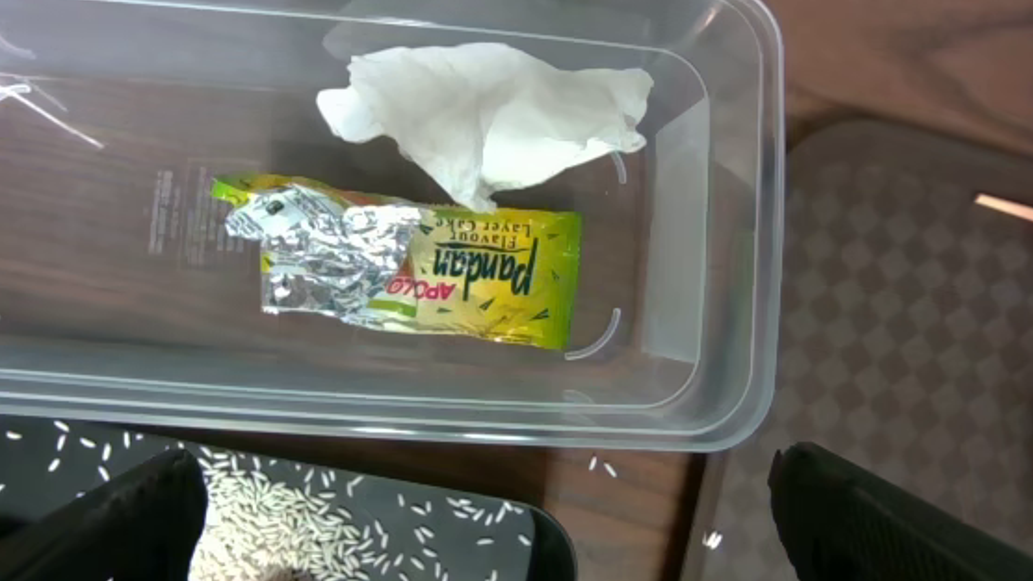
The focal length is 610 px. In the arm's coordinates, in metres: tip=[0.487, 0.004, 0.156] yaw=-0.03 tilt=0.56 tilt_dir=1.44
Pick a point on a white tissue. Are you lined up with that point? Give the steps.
White tissue: at (495, 117)
Spot straight below the gripper: (469, 417)
Error right in the image ≈ 0.009 m
Error up in the image ≈ 0.095 m
Image right, in the arm's axes = (cos(yaw), sin(yaw)) = (cos(-0.03), sin(-0.03)) = (1.000, -0.030)
Image up, in the arm's axes = (-sin(yaw), cos(yaw)) = (0.030, 1.000)
Move = error right × image right + error up × image up = 0.009 × (1.000, -0.030) + 0.095 × (0.030, 1.000) = (0.012, 0.095) m
Goal = tip + move = (0.487, 0.004) + (0.012, 0.095) = (0.499, 0.099) m
Length of the move = √(0.012² + 0.095²) = 0.096 m
Lined up (within 0.02 m)? 0.096 ≥ 0.02, so no
